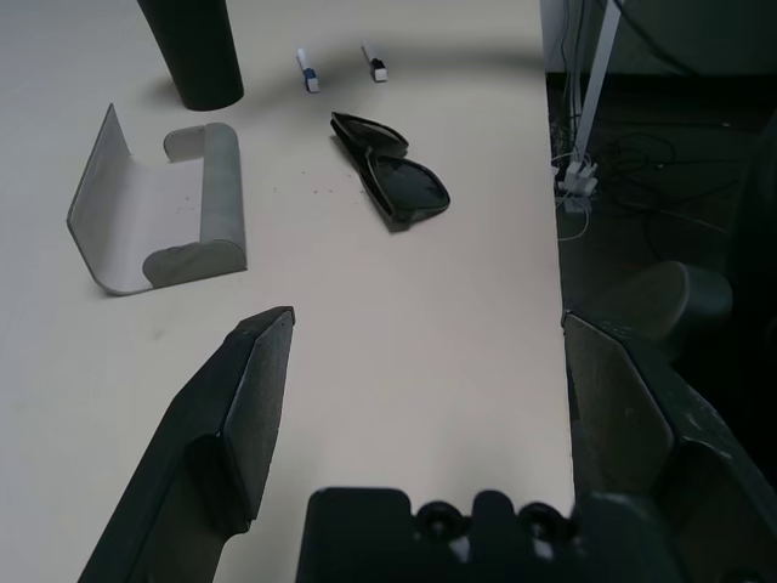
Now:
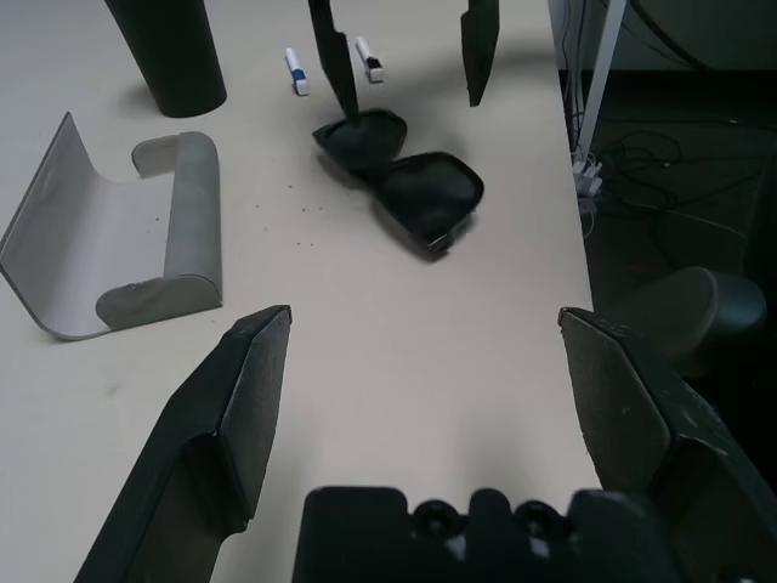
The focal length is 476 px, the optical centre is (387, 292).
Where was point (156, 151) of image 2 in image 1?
[185, 139]
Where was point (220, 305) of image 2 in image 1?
[245, 269]
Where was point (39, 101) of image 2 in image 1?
[71, 94]
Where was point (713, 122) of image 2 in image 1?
[706, 125]
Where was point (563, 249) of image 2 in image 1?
[539, 226]
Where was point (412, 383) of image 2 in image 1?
[408, 329]
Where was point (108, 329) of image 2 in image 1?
[151, 287]
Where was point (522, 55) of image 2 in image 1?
[513, 58]
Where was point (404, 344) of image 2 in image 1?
[402, 300]
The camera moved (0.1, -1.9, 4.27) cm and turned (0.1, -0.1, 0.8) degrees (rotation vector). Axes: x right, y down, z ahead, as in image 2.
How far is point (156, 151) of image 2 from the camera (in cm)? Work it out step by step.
Same point in image 1: (185, 139)
Lens distortion: small
Without the rotation = (185, 139) rotated by (-0.1, 0.1, -0.8) degrees = (184, 143)
Shift in x = 184 − 156 = 28 px
Pixels from centre = 184 − 387 = -203 px
Depth = (focal length × move right − pixels from centre × move ahead) ÷ shift = (476 × 0.1 − (-203) × 4.27) ÷ 28 = (47.6 − (-866.81)) ÷ 28 = 914.41 ÷ 28 = 32.7 cm
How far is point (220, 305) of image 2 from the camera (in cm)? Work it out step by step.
Same point in image 1: (245, 269)
Lens distortion: small
Without the rotation = (245, 269) rotated by (-0.1, 0.1, -0.8) degrees = (246, 272)
Shift in y = 272 − 305 = -33 px
Pixels from centre = 272 − 292 = -20 px
Depth = (focal length × move down − pixels from centre × move ahead) ÷ shift = (476 × (-1.9) − (-20) × 4.27) ÷ (-33) = (-904.4 − (-85.4)) ÷ (-33) = -819 ÷ (-33) = 24.8 cm
